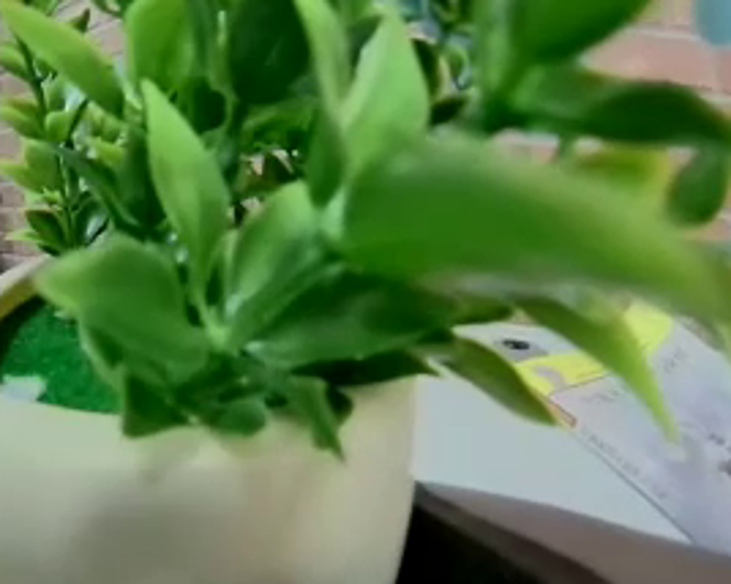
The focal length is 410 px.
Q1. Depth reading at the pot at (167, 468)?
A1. 4.8 centimeters

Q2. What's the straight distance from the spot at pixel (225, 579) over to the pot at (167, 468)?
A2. 2.1 centimeters

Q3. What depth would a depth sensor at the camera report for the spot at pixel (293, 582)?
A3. 6.1 centimeters

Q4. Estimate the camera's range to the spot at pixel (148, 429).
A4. 5.1 centimeters

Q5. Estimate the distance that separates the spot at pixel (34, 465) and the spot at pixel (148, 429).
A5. 1.8 centimeters

